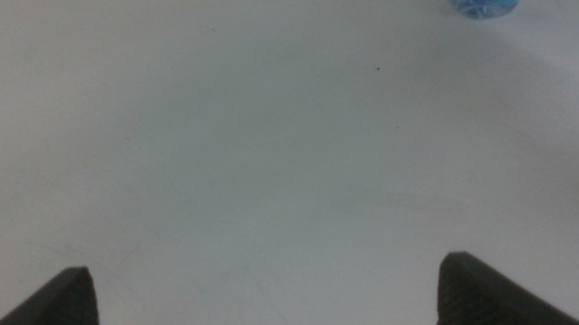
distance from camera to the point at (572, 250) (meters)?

0.392

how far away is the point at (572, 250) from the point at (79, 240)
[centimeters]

33.1

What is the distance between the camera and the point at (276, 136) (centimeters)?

44.3

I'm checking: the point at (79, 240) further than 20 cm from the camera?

yep

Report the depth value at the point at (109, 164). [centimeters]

41.8

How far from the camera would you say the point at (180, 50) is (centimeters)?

50.3

